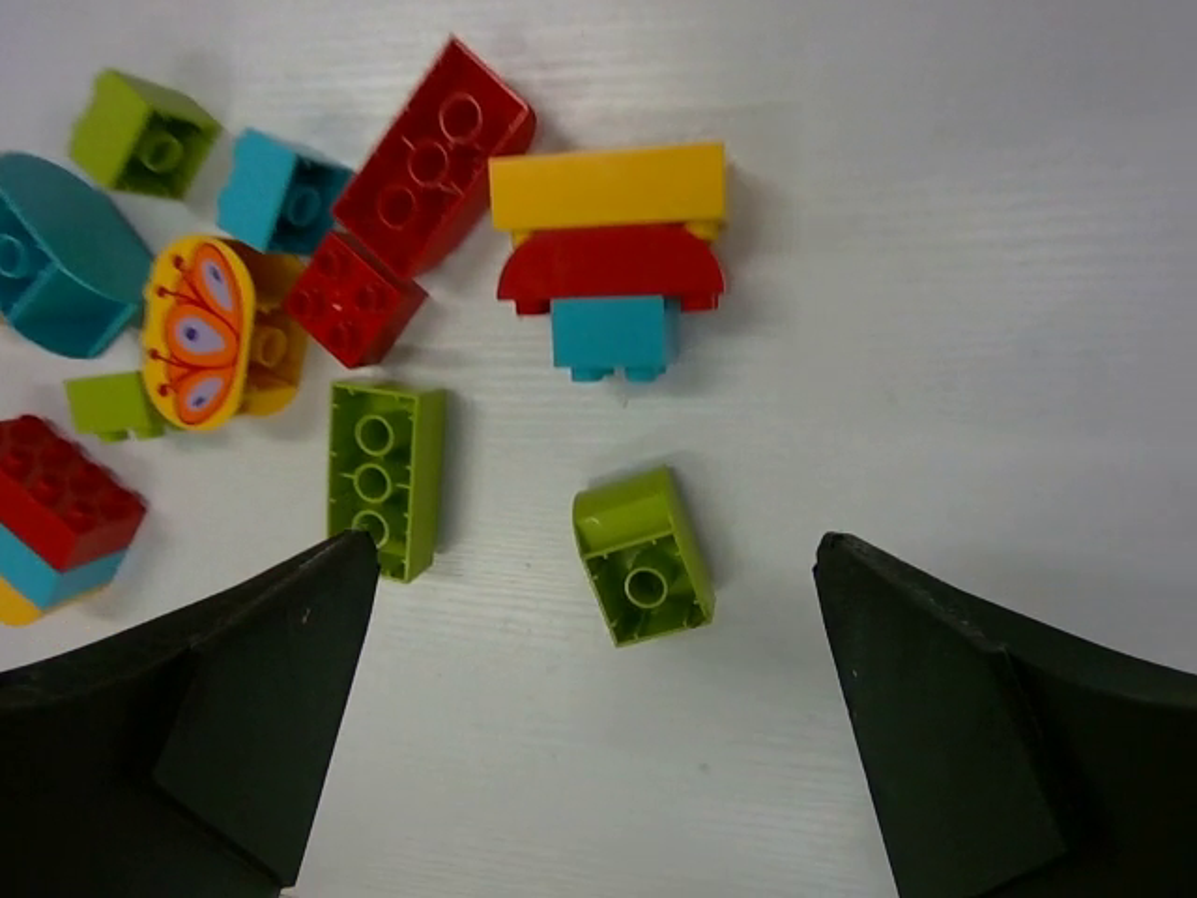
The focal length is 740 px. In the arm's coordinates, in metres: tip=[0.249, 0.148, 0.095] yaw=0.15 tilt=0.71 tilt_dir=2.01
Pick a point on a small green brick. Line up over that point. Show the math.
Small green brick: at (644, 556)
Going straight down, the gripper lands at: (662, 462)
Error right in the image ≈ -0.004 m
Error up in the image ≈ -0.028 m
Image right, in the arm's axes = (cos(yaw), sin(yaw)) = (cos(0.15), sin(0.15)) = (0.989, 0.149)
Image up, in the arm's axes = (-sin(yaw), cos(yaw)) = (-0.149, 0.989)
Move = error right × image right + error up × image up = -0.004 × (0.989, 0.149) + (-0.028) × (-0.149, 0.989) = (0.000, -0.028) m
New position = tip + move = (0.249, 0.148) + (0.000, -0.028) = (0.249, 0.120) m
Distance to move = √(0.000² + (-0.028)²) = 0.028 m
Lined up already (within 0.02 m)? 0.028 ≥ 0.02, so no
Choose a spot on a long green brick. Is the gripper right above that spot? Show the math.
Long green brick: at (384, 476)
Going straight down, the gripper lands at: (662, 462)
Error right in the image ≈ -0.086 m
Error up in the image ≈ -0.004 m
Image right, in the arm's axes = (cos(yaw), sin(yaw)) = (cos(0.15), sin(0.15)) = (0.989, 0.149)
Image up, in the arm's axes = (-sin(yaw), cos(yaw)) = (-0.149, 0.989)
Move = error right × image right + error up × image up = -0.086 × (0.989, 0.149) + (-0.004) × (-0.149, 0.989) = (-0.084, -0.017) m
New position = tip + move = (0.249, 0.148) + (-0.084, -0.017) = (0.165, 0.131) m
Distance to move = √((-0.084)² + (-0.017)²) = 0.086 m
Lined up (within 0.02 m)? 0.086 ≥ 0.02, so no
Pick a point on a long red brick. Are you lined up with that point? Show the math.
Long red brick: at (434, 159)
Going straight down, the gripper lands at: (662, 462)
Error right in the image ≈ -0.064 m
Error up in the image ≈ 0.091 m
Image right, in the arm's axes = (cos(yaw), sin(yaw)) = (cos(0.15), sin(0.15)) = (0.989, 0.149)
Image up, in the arm's axes = (-sin(yaw), cos(yaw)) = (-0.149, 0.989)
Move = error right × image right + error up × image up = -0.064 × (0.989, 0.149) + 0.091 × (-0.149, 0.989) = (-0.077, 0.080) m
New position = tip + move = (0.249, 0.148) + (-0.077, 0.080) = (0.172, 0.228) m
Distance to move = √((-0.077)² + 0.080²) = 0.111 m
Lined up (within 0.02 m)? 0.111 ≥ 0.02, so no
